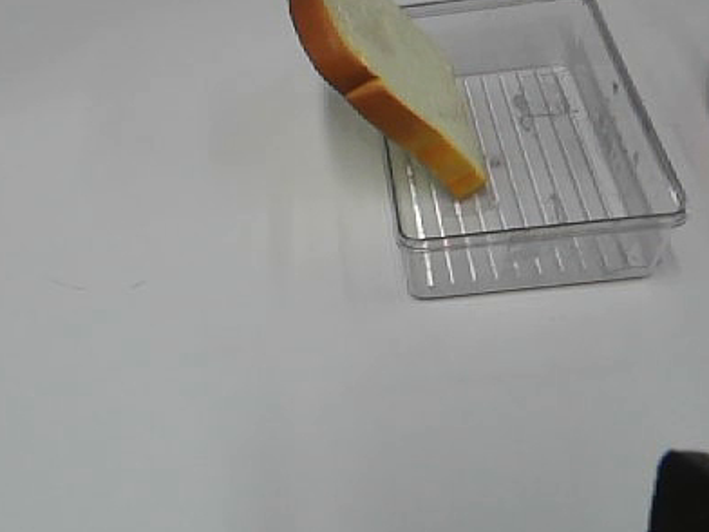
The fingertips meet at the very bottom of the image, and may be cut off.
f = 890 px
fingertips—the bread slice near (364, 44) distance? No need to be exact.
The bread slice near (364, 44) is 0.35m away.
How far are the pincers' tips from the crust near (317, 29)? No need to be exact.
The crust near (317, 29) is 0.33m away.
